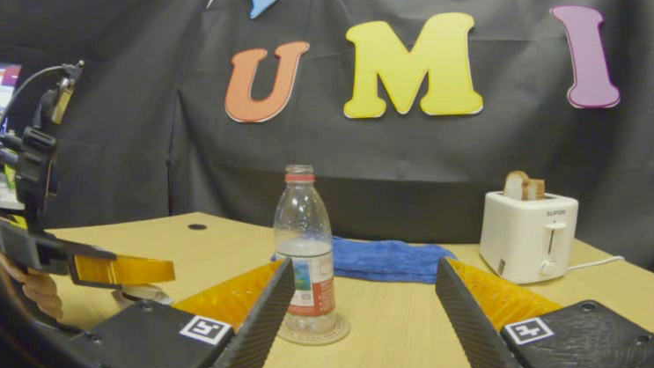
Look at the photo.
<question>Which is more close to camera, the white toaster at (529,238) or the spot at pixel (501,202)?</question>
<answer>the white toaster at (529,238)</answer>
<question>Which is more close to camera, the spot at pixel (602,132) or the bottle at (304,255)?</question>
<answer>the bottle at (304,255)</answer>
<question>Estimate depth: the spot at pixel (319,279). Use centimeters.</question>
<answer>~28.9 centimeters</answer>
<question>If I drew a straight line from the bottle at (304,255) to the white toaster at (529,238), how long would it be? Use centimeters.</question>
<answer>~33.3 centimeters</answer>
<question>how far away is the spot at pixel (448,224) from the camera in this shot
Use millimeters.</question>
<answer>~650 millimeters</answer>
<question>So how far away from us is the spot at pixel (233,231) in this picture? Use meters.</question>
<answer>~0.777 meters</answer>
